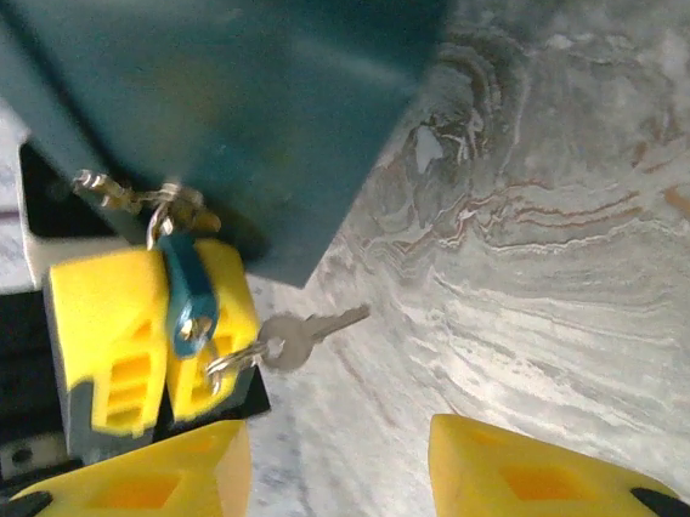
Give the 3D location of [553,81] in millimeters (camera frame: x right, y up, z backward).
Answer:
(54, 46, -125)

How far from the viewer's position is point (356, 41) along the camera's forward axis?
0.228 feet

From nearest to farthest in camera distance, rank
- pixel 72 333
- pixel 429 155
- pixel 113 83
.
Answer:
pixel 113 83
pixel 72 333
pixel 429 155

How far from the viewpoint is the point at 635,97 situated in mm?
103

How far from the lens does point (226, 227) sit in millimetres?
140

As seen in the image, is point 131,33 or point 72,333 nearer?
point 131,33

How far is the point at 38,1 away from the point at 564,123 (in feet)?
0.378

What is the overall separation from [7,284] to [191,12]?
76.6 centimetres

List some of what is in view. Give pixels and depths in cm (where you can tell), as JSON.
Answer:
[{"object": "ring", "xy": [230, 361]}, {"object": "hasp", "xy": [126, 194], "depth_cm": 12.1}, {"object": "worktop", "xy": [552, 212], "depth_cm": 13.2}, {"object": "key", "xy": [309, 325]}, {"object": "padlock", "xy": [187, 288], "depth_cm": 11.1}]

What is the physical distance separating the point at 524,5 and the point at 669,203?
0.068 metres

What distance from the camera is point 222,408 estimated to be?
6.75 inches

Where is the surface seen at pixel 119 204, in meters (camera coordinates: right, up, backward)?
(-0.059, 0.014, -0.123)

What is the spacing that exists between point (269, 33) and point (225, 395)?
0.127 metres

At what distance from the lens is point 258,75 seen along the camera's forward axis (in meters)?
0.075

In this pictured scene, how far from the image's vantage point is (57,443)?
6.15 inches

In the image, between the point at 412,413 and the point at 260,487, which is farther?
the point at 260,487

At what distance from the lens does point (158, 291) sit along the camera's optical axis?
116mm

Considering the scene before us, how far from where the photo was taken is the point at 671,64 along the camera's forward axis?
3.74 inches
